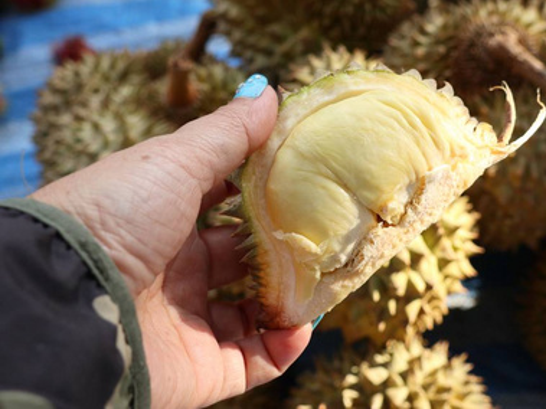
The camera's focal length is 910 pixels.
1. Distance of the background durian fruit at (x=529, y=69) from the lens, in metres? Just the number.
0.721
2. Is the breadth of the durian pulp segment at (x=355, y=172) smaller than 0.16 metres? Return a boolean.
True
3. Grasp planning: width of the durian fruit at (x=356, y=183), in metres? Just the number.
0.114
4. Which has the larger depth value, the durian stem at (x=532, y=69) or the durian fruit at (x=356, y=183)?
durian stem
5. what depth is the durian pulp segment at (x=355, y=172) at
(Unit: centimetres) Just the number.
53.1
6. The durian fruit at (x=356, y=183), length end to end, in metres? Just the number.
0.186
